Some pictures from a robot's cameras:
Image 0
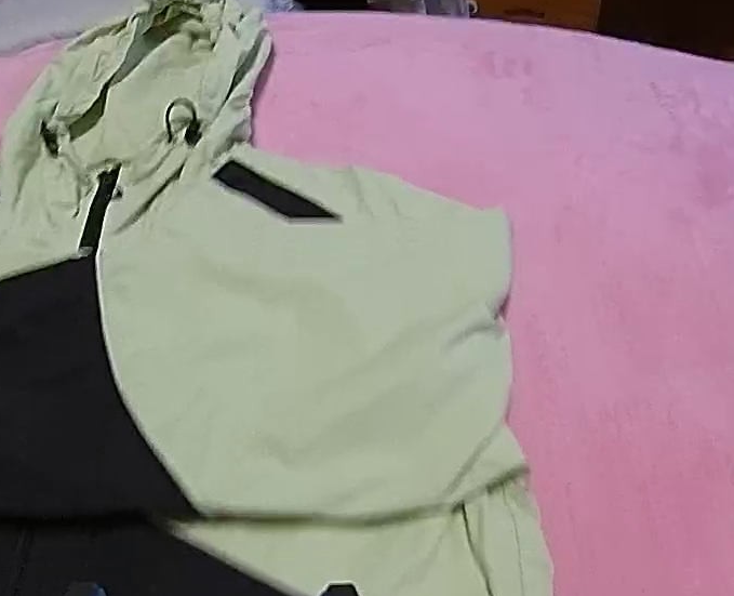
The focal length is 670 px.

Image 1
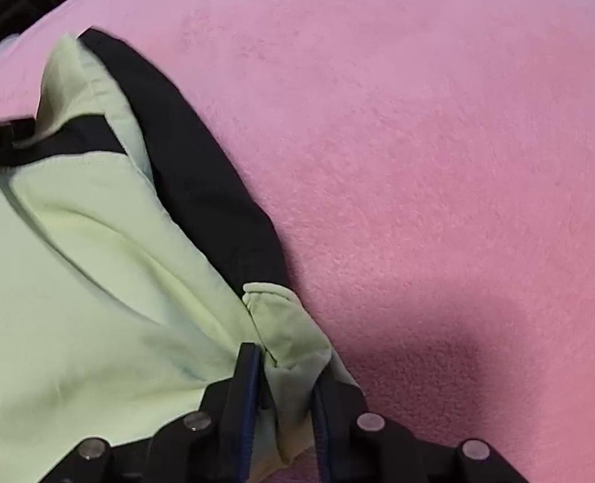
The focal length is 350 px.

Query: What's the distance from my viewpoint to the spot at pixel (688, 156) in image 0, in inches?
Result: approximately 22.4 inches
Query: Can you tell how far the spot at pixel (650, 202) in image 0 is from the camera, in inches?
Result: approximately 20.3 inches
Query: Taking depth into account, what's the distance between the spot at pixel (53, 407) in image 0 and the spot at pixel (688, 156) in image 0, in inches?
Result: approximately 22.6 inches
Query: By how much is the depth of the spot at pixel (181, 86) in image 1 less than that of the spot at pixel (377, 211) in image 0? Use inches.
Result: 10.9 inches
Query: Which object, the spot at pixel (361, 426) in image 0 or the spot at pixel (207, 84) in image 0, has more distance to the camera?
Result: the spot at pixel (207, 84) in image 0
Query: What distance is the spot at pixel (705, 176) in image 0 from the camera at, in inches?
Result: approximately 21.7 inches
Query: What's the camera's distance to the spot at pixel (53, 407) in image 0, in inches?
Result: approximately 14.1 inches
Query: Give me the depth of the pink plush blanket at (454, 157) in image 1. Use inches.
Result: approximately 6.2 inches
